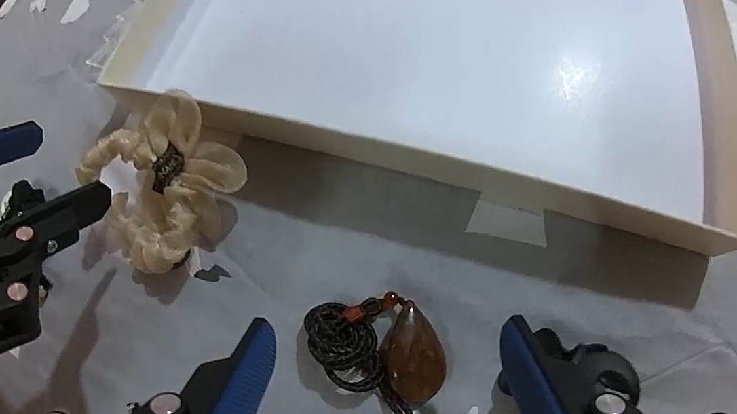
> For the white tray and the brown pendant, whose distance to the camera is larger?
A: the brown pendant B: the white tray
B
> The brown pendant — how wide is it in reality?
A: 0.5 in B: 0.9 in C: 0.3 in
B
